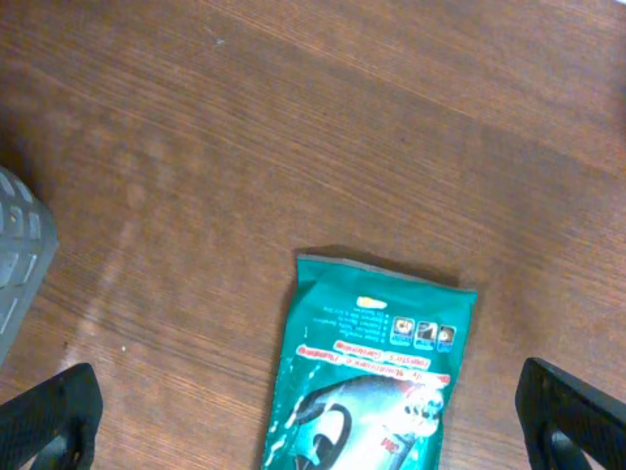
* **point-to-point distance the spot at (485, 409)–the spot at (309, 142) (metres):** 0.256
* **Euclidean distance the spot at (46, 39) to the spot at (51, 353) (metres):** 0.252
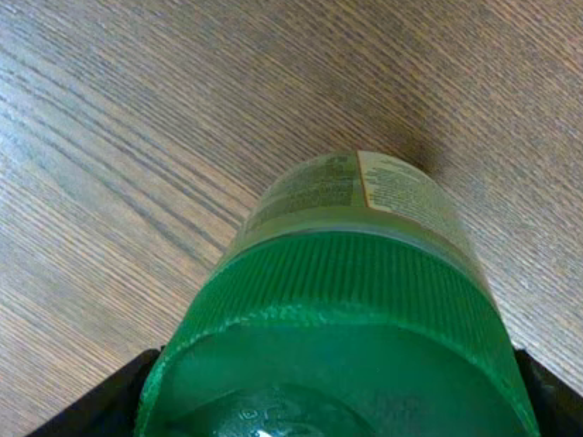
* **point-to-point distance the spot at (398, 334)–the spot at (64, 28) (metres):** 0.163
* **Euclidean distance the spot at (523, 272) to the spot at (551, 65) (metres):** 0.074
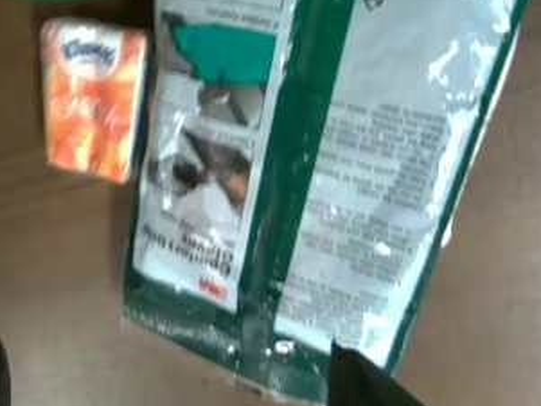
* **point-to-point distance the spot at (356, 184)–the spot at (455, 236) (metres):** 0.081
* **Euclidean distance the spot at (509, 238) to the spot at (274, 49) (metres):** 0.148
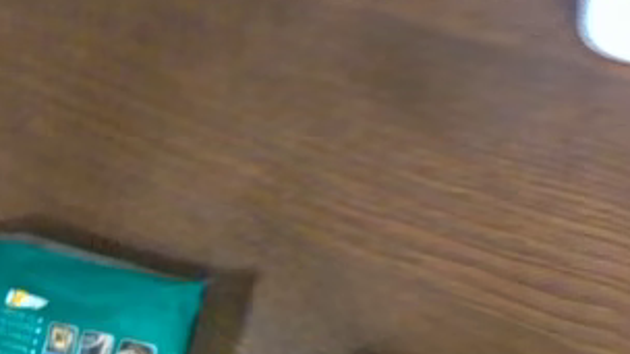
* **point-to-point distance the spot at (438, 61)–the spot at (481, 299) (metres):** 0.104
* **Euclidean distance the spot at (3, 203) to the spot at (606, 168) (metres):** 0.287
